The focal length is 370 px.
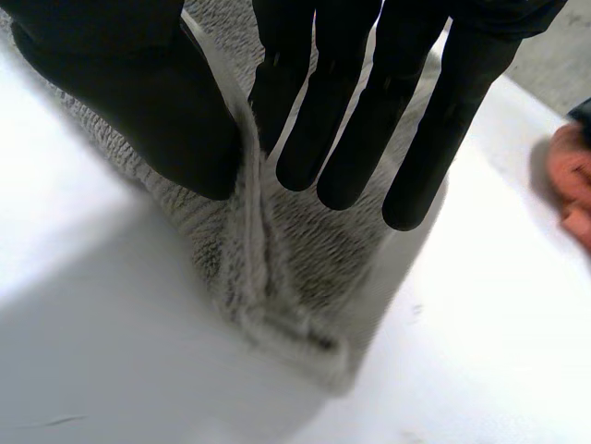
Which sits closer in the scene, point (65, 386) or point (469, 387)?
point (65, 386)

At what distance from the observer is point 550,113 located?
0.572 m

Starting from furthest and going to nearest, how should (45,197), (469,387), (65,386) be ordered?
(469,387) → (45,197) → (65,386)

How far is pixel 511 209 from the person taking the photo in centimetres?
27.2

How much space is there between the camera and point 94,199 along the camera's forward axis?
0.426 feet

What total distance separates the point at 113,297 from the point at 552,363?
0.677 feet

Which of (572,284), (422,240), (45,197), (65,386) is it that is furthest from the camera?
(572,284)

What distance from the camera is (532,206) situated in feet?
0.959

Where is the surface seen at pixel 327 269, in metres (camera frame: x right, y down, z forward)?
(0.015, 0.022, 0.156)

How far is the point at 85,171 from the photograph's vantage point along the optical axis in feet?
0.439

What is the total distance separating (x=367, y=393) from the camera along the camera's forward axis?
0.128 meters

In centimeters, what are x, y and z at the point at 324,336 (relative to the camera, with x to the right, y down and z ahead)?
(1.2, 4.3, 13.5)

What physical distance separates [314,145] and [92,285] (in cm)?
8.6

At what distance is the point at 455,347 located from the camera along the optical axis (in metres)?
0.161

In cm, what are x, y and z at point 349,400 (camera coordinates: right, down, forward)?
(2.0, 6.2, 12.4)

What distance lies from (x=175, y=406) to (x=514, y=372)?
15.2 cm

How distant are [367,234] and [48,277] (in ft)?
0.421

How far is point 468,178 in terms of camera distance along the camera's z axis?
27.5cm

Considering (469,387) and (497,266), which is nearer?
(469,387)

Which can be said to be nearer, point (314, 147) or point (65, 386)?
point (65, 386)

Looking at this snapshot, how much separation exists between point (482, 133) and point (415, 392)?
0.293 meters

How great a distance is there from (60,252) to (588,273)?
328 millimetres

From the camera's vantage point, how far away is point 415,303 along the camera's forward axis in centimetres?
16.7
